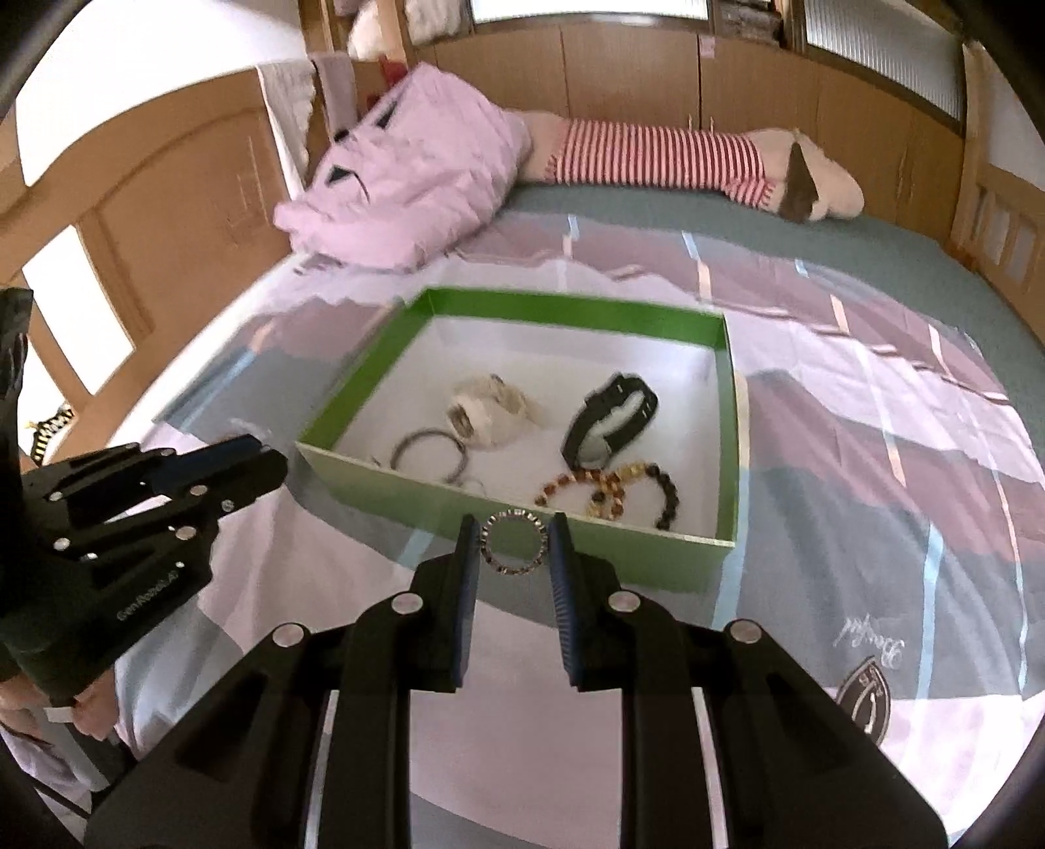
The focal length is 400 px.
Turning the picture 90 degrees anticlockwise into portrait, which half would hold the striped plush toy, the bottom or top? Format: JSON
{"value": "top"}

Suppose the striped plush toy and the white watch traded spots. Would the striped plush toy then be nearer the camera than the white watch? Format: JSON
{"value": "yes"}

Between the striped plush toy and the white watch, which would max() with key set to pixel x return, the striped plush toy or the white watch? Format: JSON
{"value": "the striped plush toy"}

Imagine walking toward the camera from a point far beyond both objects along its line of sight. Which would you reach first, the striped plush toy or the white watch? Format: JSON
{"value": "the striped plush toy"}

